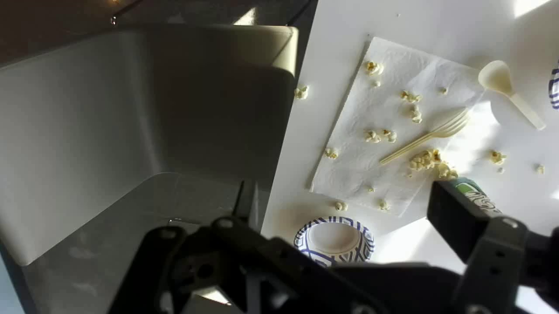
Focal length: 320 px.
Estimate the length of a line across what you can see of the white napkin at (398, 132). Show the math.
True span ~ 27.7 cm
Opposite edges: (367, 207), (431, 55)
Span in pixels = sqrt((431 - 367)**2 + (207 - 55)**2) = 165 px
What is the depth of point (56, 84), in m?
0.631
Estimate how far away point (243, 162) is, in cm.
90.6
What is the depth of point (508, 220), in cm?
11.6
